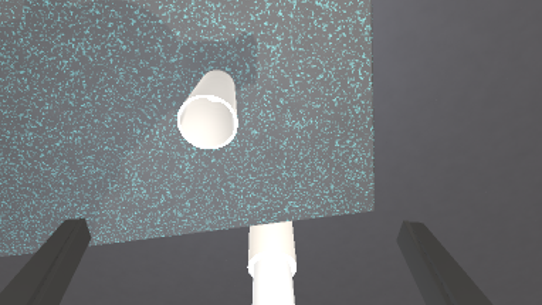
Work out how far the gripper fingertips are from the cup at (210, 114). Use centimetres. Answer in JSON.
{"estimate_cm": 37.6}

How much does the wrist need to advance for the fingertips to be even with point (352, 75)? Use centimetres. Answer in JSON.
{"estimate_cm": 37.8}

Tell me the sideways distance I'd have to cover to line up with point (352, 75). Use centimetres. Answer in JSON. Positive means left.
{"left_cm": -14.2}

